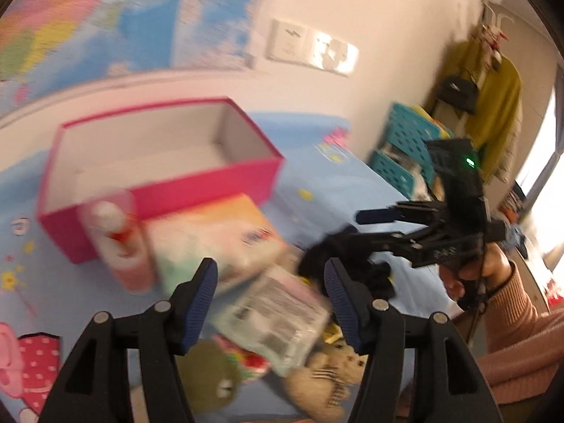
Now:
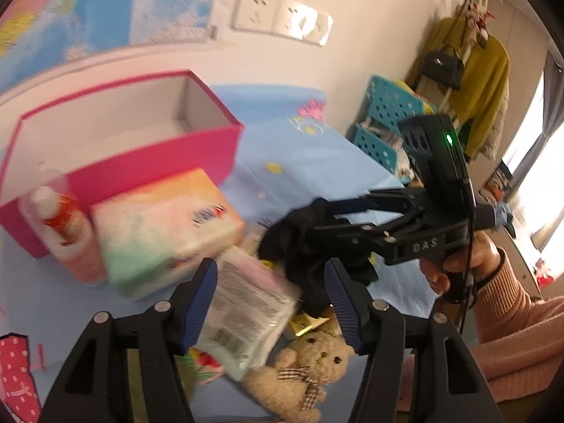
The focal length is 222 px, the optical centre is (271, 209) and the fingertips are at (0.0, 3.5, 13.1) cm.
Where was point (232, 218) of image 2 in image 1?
[276, 241]
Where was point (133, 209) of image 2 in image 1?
[188, 228]
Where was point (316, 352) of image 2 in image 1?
[343, 355]
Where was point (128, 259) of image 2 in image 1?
[183, 272]
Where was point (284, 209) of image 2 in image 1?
[316, 233]
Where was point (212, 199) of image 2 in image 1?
[259, 223]
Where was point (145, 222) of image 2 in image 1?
[200, 241]
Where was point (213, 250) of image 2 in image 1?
[259, 268]
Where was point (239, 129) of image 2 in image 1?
[280, 161]
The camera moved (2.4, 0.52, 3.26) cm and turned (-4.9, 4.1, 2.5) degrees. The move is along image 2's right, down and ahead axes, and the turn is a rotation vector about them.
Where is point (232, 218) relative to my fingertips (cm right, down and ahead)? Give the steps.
In image 1: (276, 241)
Lens distortion: small
With the camera's turn undone = (276, 241) rotated by (4.9, -4.1, -2.5) degrees = (261, 222)
Parallax in x = 261 - 232 = 29 px
Pixels from centre = 261 - 271 = -10 px
Depth = (focal length · move right - pixels from centre · move ahead) / parallax = (222 · 2.4 - (-10) · 3.26) / 29 = (532.8 - (-32.6)) / 29 = 565.4 / 29 = 19.5 cm
Right of the camera = (x - centre x) · depth / focal length = (232 - 271) · 19.5 / 222 = -3.4 cm
Down from the camera = (y - centre y) · depth / focal length = (218 - 209) · 19.5 / 222 = 0.8 cm
From the fingertips = (right, down, depth) - fingertips = (-3.4, 0.8, 19.5) - (0.0, 3.5, 13.1) = (-3.4, -2.7, 6.4) cm
Between the fingers? no
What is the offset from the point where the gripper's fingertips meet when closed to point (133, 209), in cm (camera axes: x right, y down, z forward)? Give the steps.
In image 1: (188, 228)
Lens distortion: too large to triangulate
Depth by eye ≈ 16.5 cm
Right of the camera ≈ -11.9 cm
Down from the camera ≈ -0.1 cm
From the fingertips = (right, down, depth) - fingertips = (-11.9, -0.1, 16.5) - (0.0, 3.5, 13.1) = (-11.9, -3.6, 3.4) cm
Between the fingers? no
